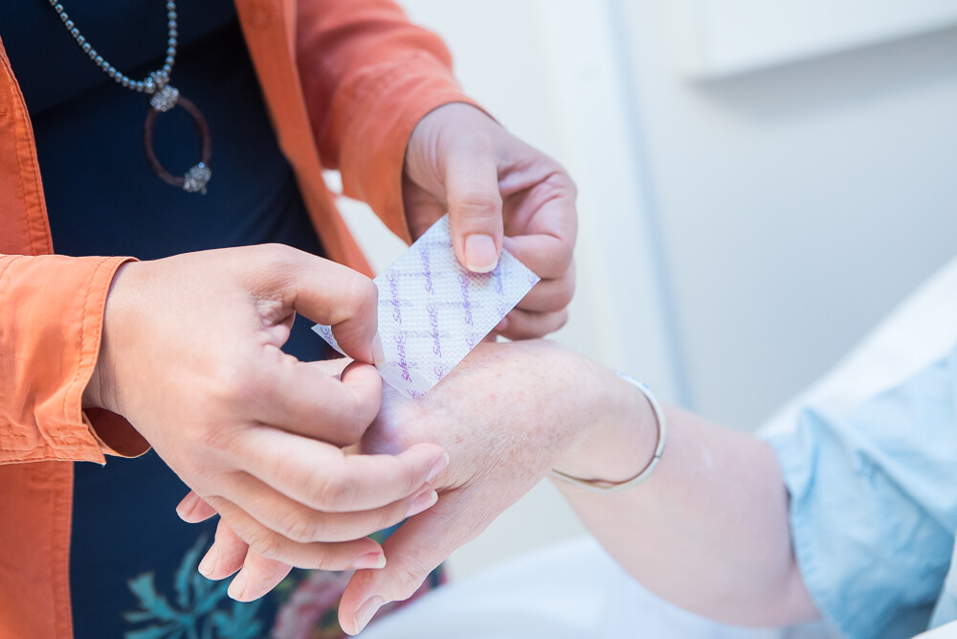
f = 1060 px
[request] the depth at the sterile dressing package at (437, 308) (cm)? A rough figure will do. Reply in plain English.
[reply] The estimated depth of the sterile dressing package at (437, 308) from the camera is 40 cm.
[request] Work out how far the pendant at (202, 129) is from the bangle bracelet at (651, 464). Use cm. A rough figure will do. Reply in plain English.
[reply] The estimated distance from the bangle bracelet at (651, 464) to the pendant at (202, 129) is 24 cm.
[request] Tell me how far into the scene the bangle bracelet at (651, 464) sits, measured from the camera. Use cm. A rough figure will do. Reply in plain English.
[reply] The bangle bracelet at (651, 464) appears at a camera distance of 45 cm.
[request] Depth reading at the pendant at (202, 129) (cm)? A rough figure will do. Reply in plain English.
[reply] Along the camera's viewing axis, the pendant at (202, 129) is 46 cm out.
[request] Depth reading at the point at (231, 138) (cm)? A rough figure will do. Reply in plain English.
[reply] The point at (231, 138) has a depth from the camera of 48 cm.
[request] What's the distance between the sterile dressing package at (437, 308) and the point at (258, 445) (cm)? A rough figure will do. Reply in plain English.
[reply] The estimated distance from the point at (258, 445) to the sterile dressing package at (437, 308) is 12 cm.
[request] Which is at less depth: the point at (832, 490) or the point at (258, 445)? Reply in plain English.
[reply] Measured from the camera, the closer of the point at (832, 490) and the point at (258, 445) is the point at (258, 445).
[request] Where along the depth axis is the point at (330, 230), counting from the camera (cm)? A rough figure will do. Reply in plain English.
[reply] From the viewpoint of this photo, the point at (330, 230) is 50 cm away.
